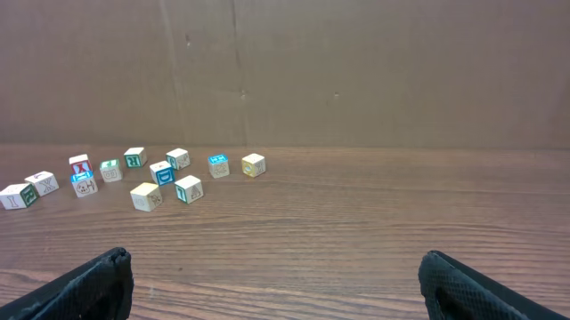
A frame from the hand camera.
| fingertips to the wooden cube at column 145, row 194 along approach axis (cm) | 29.5 |
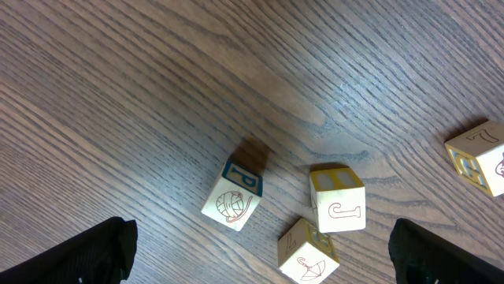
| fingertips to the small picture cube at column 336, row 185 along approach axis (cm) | 6.2 |
